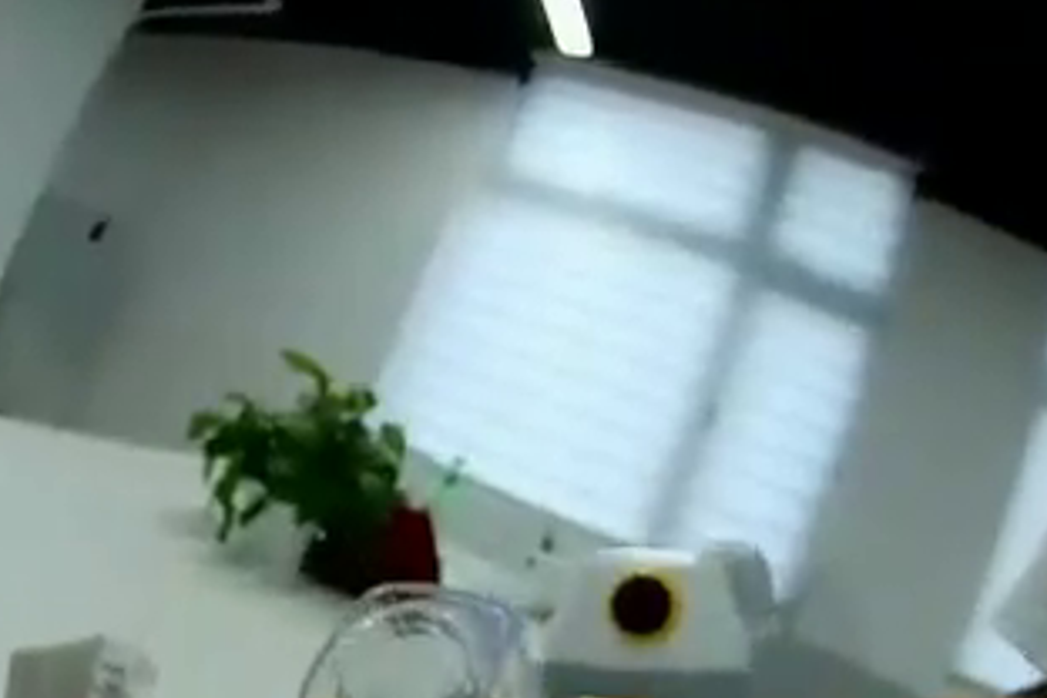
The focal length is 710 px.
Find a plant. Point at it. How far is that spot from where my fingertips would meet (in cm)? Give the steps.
Where the fingertips would meet: at (433, 658), depth ~ 12.4 cm
Plant: at (310, 454), depth ~ 110.7 cm
Ahead = object depth - fingertip depth = 110.7 - 12.4 = 98.3 cm
Right of the fingertips ~ -21.3 cm
Down from the fingertips ~ 6.2 cm
Straight-line distance = sqrt(ahead**2 + right**2 + down**2) = sqrt(98.3**2 + (-21.3)**2 + 6.2**2) = 100.8 cm
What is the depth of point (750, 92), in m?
2.616
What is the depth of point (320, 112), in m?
3.110
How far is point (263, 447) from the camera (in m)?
1.141
